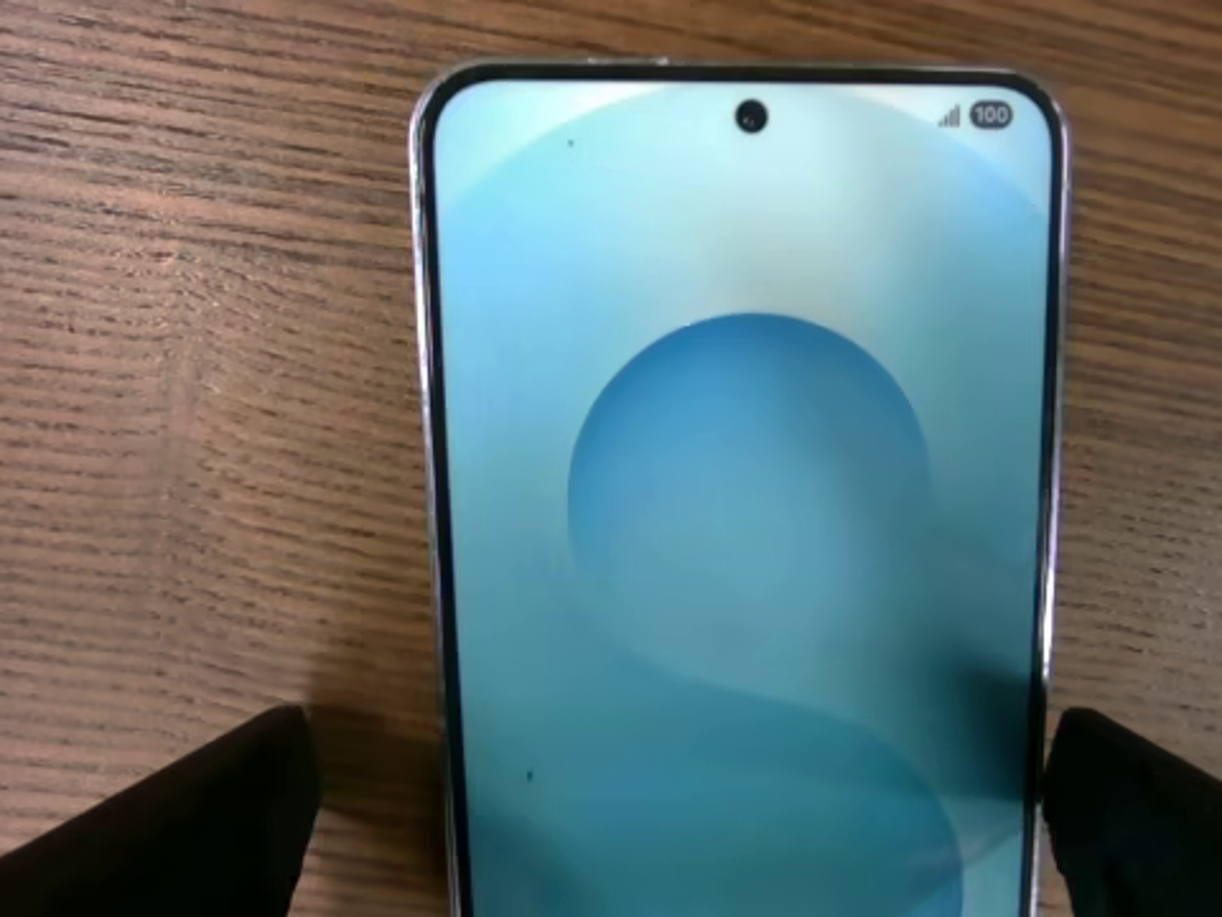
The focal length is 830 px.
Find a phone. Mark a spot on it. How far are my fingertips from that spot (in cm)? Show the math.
Where the fingertips would meet: at (682, 753), depth: about 9.5 cm
Phone: at (737, 258), depth: about 8.8 cm
Ahead = object depth - fingertip depth = 8.8 - 9.5 = -0.7 cm
Right of the fingertips: about 0.6 cm
Down from the fingertips: about -5.5 cm
Distance = sqrt(ahead^2 + right^2 + down^2) = sqrt((-0.7)^2 + 0.6^2 + (-5.5)^2) = 5.6 cm
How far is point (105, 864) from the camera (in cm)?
6.2
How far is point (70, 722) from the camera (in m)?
0.10
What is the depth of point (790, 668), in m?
0.09
